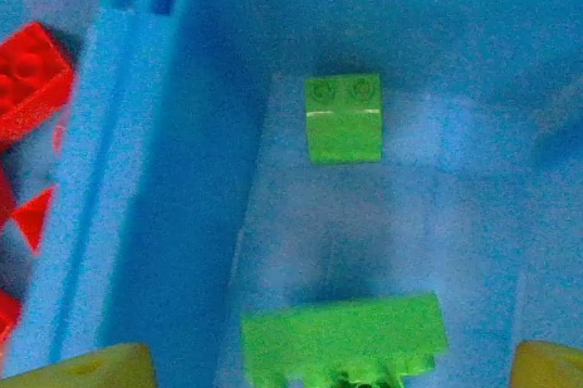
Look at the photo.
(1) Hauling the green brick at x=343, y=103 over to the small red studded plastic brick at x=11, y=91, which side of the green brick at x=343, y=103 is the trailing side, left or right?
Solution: right
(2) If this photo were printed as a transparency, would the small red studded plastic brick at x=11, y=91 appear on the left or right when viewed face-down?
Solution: right
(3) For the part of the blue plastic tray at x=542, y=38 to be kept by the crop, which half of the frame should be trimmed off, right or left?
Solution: left
